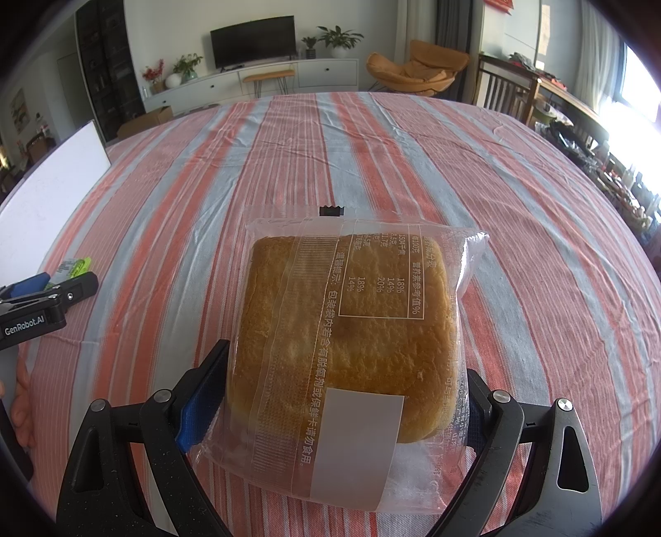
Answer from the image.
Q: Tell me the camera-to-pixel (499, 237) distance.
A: ~0.163 m.
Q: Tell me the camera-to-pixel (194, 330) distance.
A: ~0.125 m.
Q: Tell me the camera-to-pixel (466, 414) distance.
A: ~0.065 m.
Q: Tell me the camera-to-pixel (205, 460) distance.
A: ~0.084 m.
